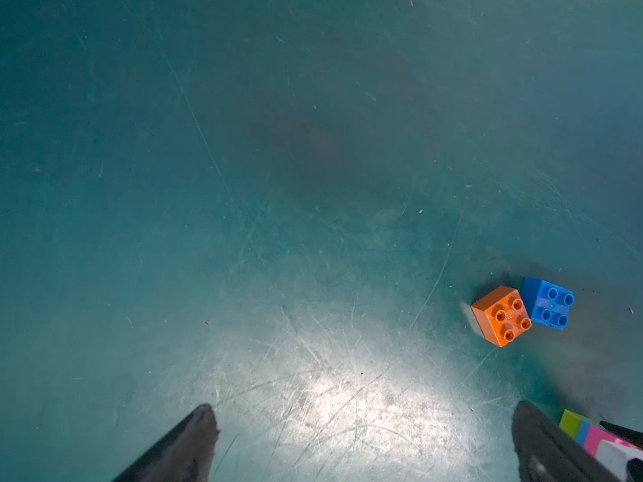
What direction, left or right, puts the gripper in line with the orange brick?
(A) left
(B) right
B
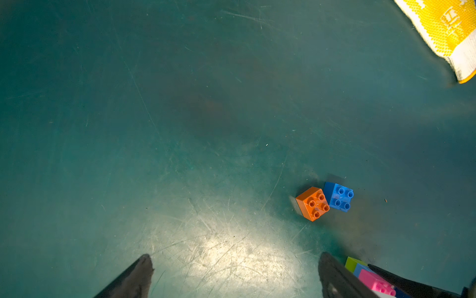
What direction, left or right, puts the gripper in line with the pink brick near (371, 279)?
(A) right
(B) left
A
